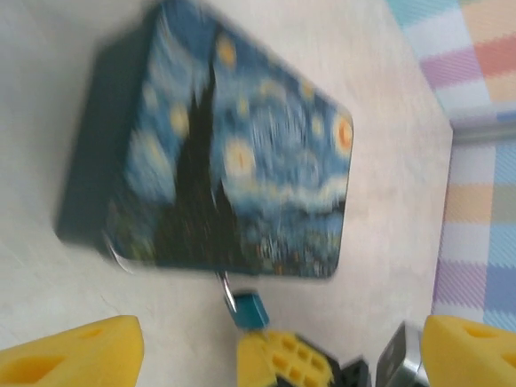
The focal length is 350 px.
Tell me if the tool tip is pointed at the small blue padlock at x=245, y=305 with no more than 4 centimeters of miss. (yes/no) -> no
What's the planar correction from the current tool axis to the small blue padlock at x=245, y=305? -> left by 2.2 centimeters, then down by 8.6 centimeters
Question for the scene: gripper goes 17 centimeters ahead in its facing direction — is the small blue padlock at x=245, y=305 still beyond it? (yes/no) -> no
